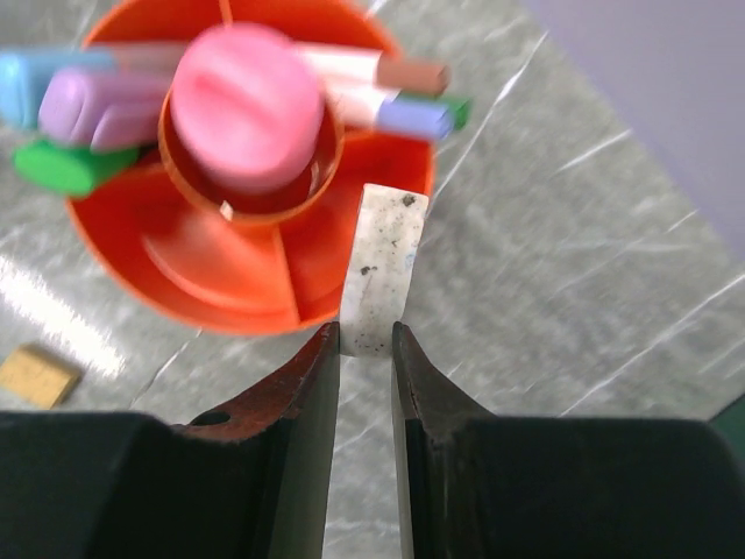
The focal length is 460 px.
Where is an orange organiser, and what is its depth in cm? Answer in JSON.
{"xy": [254, 264], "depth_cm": 25.1}
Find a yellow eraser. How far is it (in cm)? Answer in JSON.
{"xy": [32, 373], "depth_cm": 24.2}
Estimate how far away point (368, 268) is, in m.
0.144
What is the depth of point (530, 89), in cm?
31.1
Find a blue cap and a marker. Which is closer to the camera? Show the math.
Blue cap: at (427, 121), depth ≈ 17.4 cm
Marker: at (97, 110), depth ≈ 13.4 cm
Depths: 13.4 < 17.4
Answer: marker
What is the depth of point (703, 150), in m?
0.335
